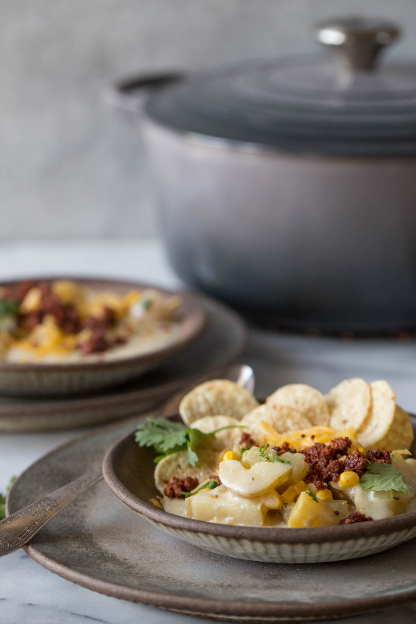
Q: The cilantro sprig at x=173, y=438 is how far from the camera (cm)? No need to be exact.
A: 58 centimetres.
Q: How big is the lid knob along its longest side (cm)? No need to be exact.
A: 6 centimetres.
Q: Determine the length of the round tortilla chip at x=216, y=401. Answer in cm. No need to be exact.
A: 4 centimetres.
Q: ok so the round tortilla chip at x=216, y=401 and the lid knob, which one is further away from the camera in this shot
A: The lid knob.
Q: Work out how far the lid knob at x=356, y=40 is from the round tortilla chip at x=216, y=401. Answer in cm. No need to be exact.
A: 33 centimetres.
Q: How far is the cilantro sprig at x=173, y=438 located from the potato chunk at x=224, y=508 (cm)? No need to be exact.
A: 7 centimetres.
